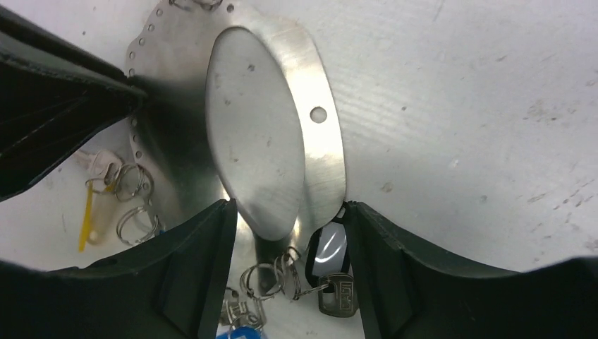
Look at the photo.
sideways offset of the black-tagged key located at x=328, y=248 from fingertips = Right: 1.9 centimetres.
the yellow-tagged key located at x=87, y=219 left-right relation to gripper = Left.
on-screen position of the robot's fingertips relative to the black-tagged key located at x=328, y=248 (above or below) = Above.
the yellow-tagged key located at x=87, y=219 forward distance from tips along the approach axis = 1.6 centimetres.
